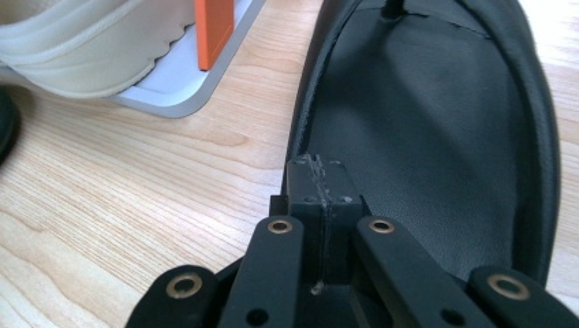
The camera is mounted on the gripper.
- Estimate, in the real 3D scene, the distance from the spot at pixel (189,155) to the spot at pixel (499,190). Give it in centimeters.
- 15.7 centimeters
- I want to know how far the spot at pixel (552,88) is from the camera. Give it in centimeters.
- 15.6 centimeters
- When you look at this picture and think about how far things are from the camera, which would you say is nearer, the spot at pixel (44,290) or the spot at pixel (462,261)?
- the spot at pixel (462,261)
- nearer the camera? the spot at pixel (499,190) or the spot at pixel (216,99)
- the spot at pixel (499,190)
